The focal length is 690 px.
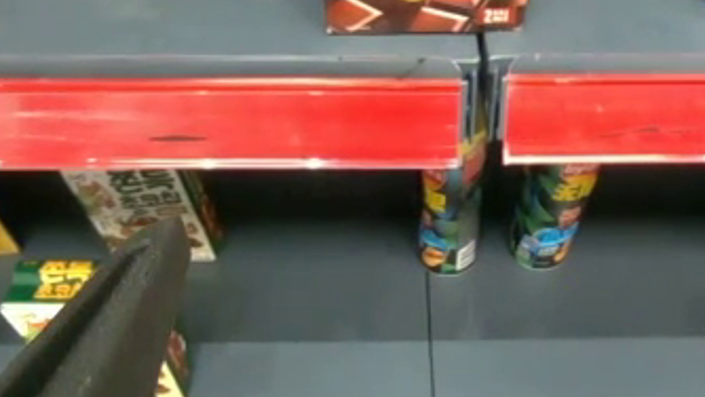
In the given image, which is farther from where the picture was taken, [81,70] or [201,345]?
[201,345]

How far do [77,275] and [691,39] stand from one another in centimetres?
47.3

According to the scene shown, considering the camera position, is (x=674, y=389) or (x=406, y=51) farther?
(x=674, y=389)

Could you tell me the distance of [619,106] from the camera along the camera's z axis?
315 mm

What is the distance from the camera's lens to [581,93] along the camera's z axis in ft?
1.031

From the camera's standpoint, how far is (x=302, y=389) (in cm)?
62.3

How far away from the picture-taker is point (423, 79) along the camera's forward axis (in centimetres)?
32.3

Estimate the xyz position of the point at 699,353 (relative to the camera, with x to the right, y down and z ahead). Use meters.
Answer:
(0.327, 0.145, 0.614)

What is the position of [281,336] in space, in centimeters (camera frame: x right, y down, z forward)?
(-6.7, 13.3, 66.3)

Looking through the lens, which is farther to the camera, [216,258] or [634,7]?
[216,258]

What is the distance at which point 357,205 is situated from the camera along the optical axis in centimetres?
75.9

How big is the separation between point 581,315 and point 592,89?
39.1cm

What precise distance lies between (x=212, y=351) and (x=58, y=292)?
0.157m

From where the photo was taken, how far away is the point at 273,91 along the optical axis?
0.328 m

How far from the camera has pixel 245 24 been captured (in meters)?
0.332

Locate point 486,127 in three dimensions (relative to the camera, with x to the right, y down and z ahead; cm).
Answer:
(6.5, -3.4, 33.1)

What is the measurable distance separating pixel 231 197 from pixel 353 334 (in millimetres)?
223

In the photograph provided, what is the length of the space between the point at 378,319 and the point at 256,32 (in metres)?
0.394

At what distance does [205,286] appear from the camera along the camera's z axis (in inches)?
27.89

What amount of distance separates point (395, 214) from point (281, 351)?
196 mm

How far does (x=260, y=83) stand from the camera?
1.068ft
